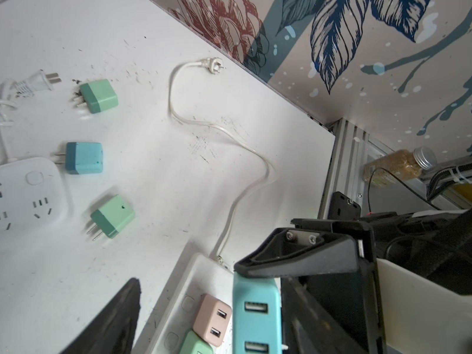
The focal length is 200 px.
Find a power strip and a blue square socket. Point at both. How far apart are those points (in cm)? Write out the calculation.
Power strip: at (14, 197), depth ≈ 24.7 cm
Blue square socket: at (85, 161), depth ≈ 28.8 cm
Gap in the image plane ≈ 7.6 cm
Depth gap = 28.8 − 24.7 = 4.1 cm
Total distance = √(gap in the image plane² + depth gap²) = √(7.6² + 4.1²) = 8.6 cm
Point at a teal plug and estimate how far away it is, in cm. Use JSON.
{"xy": [256, 296], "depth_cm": 10.7}
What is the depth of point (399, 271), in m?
0.13
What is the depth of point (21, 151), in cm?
29.1
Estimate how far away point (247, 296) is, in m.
0.11
